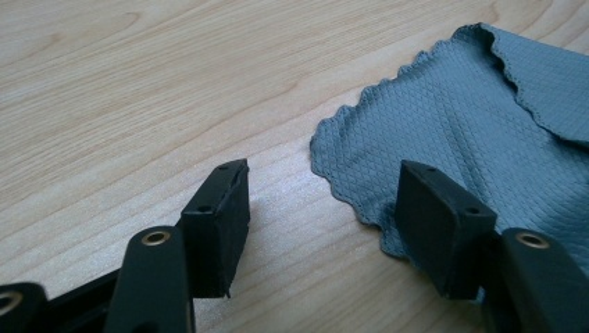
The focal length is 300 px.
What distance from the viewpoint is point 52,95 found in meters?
0.138

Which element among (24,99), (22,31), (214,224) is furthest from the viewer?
(22,31)

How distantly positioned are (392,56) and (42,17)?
0.194m

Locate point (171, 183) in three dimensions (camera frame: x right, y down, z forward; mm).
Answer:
(-46, 7, 115)

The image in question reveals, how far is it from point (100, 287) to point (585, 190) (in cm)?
13.8

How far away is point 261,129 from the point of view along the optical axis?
0.128 meters

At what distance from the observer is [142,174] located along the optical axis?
117 mm

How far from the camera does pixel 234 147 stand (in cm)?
12.3

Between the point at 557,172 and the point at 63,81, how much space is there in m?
0.206

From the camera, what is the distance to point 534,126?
11.0 centimetres

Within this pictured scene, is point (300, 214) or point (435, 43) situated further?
point (435, 43)

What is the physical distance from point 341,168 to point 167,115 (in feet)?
0.258

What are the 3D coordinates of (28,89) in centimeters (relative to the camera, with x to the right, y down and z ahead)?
(-12.3, -3.6, 13.9)

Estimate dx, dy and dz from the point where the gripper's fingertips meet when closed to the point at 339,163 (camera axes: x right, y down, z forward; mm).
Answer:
(8, -8, 7)

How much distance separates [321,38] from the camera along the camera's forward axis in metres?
0.159

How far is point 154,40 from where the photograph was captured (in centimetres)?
15.8

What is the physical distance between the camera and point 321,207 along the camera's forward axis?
0.110 metres

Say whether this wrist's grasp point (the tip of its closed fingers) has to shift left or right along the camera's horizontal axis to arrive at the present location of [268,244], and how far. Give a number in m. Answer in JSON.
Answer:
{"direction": "left", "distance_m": 0.019}

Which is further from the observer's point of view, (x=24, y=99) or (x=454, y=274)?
(x=24, y=99)

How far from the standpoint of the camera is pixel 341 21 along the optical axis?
16.7 centimetres

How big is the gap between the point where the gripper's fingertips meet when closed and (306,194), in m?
0.007

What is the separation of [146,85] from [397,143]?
11.6 cm

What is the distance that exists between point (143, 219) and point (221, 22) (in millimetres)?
116

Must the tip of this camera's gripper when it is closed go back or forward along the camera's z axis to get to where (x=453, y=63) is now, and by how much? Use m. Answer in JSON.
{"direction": "forward", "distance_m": 0.026}

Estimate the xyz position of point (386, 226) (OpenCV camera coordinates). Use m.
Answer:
(0.032, 0.021, 0.103)

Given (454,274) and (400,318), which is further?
(400,318)

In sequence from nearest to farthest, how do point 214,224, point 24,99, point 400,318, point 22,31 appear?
point 214,224
point 400,318
point 24,99
point 22,31
